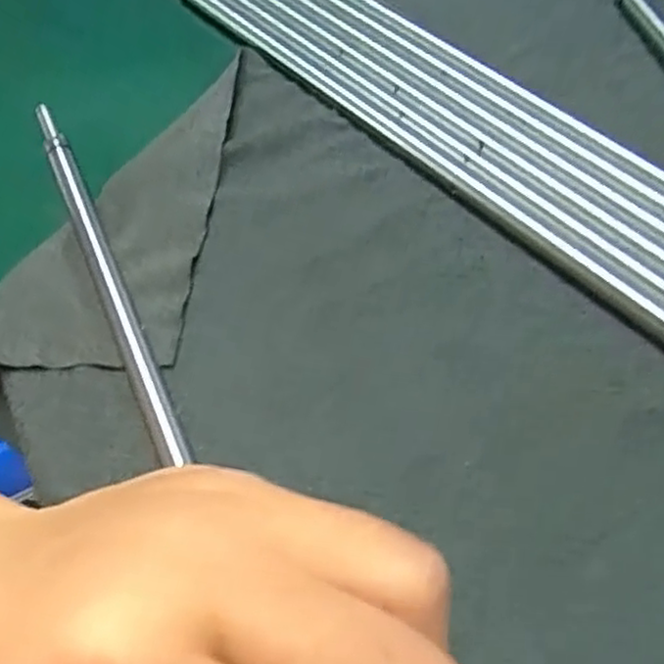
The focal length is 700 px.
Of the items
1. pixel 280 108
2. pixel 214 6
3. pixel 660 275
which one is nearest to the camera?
pixel 660 275

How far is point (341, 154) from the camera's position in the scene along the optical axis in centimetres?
22.7

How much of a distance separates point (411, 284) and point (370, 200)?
3.5cm

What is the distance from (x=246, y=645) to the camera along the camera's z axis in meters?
0.094

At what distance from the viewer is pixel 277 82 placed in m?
0.252

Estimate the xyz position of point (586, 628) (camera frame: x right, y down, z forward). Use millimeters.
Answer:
(52, 60, 137)

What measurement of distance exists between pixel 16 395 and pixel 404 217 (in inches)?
4.64

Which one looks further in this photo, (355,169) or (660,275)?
(355,169)

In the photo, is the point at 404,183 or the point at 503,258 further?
the point at 404,183

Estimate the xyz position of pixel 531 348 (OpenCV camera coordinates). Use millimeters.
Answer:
(51, 4, 178)

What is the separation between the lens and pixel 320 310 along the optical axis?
193 millimetres

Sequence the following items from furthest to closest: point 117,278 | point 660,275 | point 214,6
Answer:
point 214,6
point 117,278
point 660,275

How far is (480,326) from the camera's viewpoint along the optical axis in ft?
0.600

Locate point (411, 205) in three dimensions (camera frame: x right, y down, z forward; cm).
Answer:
(2.4, -3.8, 21.1)

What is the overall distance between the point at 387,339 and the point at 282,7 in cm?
14.7

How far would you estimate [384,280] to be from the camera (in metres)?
0.197

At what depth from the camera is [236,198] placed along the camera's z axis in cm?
22.1

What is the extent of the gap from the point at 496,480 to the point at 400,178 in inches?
4.00

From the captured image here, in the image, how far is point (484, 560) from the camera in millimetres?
149

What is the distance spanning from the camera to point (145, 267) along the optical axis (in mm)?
207

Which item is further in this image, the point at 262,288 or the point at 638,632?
the point at 262,288

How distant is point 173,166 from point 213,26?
0.080 metres

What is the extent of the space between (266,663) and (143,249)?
144 mm
